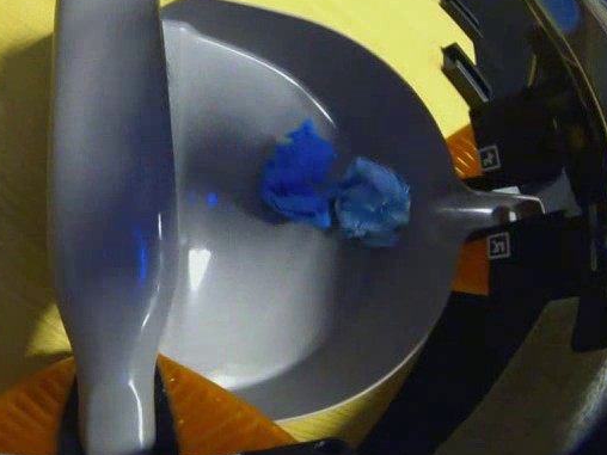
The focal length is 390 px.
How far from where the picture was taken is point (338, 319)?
0.205 meters

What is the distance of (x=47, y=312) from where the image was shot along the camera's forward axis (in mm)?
125

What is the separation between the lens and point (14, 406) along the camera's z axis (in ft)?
0.239

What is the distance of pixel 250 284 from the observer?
6.94 inches

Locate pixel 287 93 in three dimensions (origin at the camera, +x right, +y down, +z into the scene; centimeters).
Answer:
(-0.4, -8.0, 19.6)

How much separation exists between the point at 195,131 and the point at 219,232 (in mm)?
52

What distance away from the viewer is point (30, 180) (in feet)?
0.394

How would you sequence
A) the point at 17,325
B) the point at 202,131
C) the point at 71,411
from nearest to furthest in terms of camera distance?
the point at 71,411
the point at 17,325
the point at 202,131

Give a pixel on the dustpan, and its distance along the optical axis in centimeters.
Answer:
(240, 302), 17.3 centimeters

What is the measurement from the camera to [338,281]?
0.207m

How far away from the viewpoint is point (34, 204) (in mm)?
121

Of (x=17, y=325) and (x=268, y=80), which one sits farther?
(x=268, y=80)

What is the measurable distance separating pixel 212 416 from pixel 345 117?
0.181m

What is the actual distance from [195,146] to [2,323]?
0.121 meters

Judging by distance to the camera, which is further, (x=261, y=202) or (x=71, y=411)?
(x=261, y=202)

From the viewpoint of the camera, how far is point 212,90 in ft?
0.547

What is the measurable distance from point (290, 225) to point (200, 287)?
57mm

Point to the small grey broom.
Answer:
(111, 159)

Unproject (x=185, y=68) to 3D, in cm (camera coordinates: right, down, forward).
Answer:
(-5.0, -8.4, 15.8)
